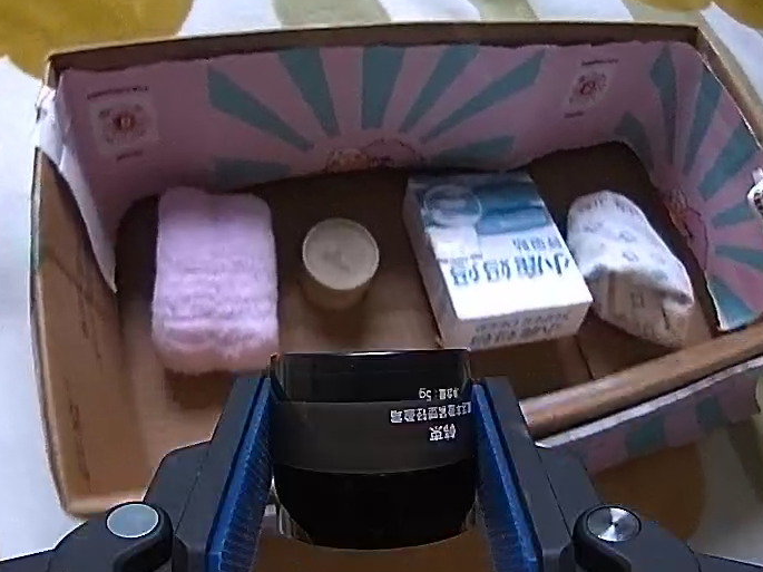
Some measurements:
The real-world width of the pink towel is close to 5.1 cm.
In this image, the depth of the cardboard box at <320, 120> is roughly 31.4 cm.
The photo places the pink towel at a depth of 27.5 cm.
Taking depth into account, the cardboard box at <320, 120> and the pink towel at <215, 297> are 9.5 cm apart.
